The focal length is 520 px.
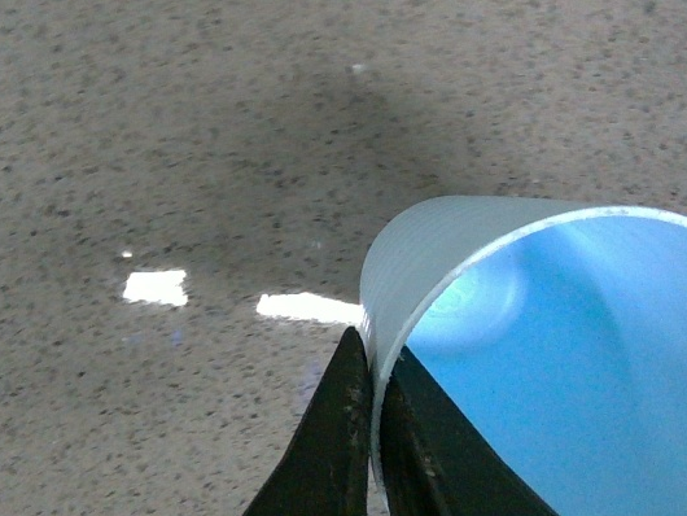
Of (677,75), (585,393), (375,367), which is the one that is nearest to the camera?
(375,367)

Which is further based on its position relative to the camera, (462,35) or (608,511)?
(462,35)

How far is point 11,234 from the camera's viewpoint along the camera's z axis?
16.6 centimetres

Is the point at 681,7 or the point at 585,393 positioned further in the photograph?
the point at 681,7

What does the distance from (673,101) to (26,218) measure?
0.816 ft

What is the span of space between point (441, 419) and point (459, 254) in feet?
0.09

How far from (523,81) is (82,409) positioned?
0.20 metres

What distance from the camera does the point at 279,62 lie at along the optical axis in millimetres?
176

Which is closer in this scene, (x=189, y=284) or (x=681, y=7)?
(x=189, y=284)

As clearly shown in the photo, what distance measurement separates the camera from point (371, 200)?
0.19 metres

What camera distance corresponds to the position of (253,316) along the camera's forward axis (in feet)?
0.62

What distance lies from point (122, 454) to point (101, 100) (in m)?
0.13

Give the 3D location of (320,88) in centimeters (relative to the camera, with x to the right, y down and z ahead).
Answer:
(-0.8, -5.9, 18.1)

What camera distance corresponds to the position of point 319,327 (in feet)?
0.65

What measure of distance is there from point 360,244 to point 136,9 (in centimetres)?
11.0

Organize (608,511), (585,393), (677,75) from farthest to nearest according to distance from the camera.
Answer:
(677,75), (585,393), (608,511)

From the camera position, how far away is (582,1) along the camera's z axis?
19.8 cm

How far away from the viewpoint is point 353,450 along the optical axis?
0.07m

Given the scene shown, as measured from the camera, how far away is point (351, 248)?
19.4cm

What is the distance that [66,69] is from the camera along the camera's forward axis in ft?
0.53

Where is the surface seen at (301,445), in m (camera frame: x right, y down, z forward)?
(-0.006, 0.025, 0.069)

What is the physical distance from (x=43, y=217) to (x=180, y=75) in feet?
0.22

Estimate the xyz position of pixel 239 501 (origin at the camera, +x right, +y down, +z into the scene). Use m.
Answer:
(-0.042, 0.097, 0.204)
